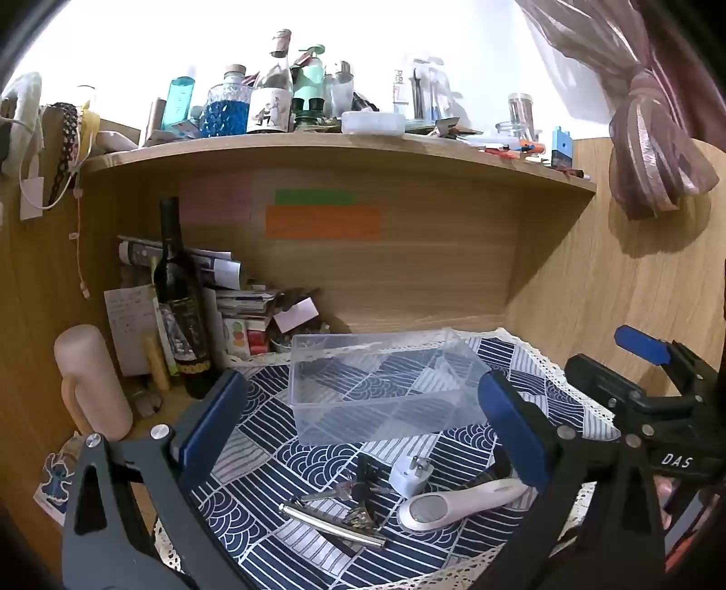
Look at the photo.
Find the distance between the wooden shelf @ (318,150) and the camera. (in m) Roughly is fine.
=> 0.28
At which pixel can you see a white plug adapter, and how far away, in m?
=> (411,474), 0.23 metres
Find a dark wine bottle. Give the pixel, then the depth in m.
=> (182,309), 0.31 metres
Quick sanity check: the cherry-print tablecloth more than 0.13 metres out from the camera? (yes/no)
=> not in frame
